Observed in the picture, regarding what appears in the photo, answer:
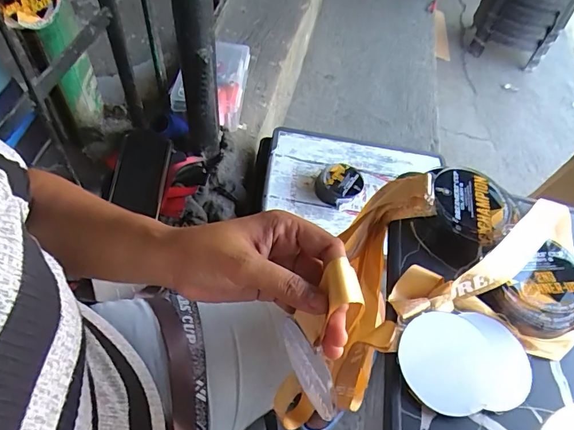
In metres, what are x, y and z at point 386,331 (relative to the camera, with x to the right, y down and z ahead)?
(0.077, 0.091, 0.335)

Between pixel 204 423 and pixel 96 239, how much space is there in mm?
263

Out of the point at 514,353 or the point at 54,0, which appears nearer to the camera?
the point at 514,353

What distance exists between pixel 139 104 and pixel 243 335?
1.599 ft

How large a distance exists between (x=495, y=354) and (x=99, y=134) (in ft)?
2.466

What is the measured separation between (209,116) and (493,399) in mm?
590

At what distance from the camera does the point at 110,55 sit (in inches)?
40.23

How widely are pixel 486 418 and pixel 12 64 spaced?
0.820 metres

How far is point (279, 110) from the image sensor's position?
1.181m

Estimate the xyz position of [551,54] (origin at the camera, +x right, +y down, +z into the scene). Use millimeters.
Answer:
(1069, -648, 1731)

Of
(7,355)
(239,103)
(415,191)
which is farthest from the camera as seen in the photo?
(239,103)

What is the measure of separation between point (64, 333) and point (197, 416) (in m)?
0.292

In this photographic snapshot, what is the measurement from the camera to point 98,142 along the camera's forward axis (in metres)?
0.841

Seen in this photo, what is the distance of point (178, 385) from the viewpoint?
472mm

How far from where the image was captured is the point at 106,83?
41.42 inches

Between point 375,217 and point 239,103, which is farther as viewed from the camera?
point 239,103

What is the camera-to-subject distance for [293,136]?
87.8 centimetres

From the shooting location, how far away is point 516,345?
0.334 m

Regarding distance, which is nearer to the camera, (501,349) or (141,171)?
(501,349)

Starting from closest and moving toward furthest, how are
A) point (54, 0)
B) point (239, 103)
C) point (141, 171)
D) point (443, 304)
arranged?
1. point (443, 304)
2. point (54, 0)
3. point (141, 171)
4. point (239, 103)

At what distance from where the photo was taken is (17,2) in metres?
0.460

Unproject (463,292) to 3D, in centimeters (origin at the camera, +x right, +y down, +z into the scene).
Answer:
(14.2, 6.2, 34.5)

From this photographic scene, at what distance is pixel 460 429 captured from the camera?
0.299 meters
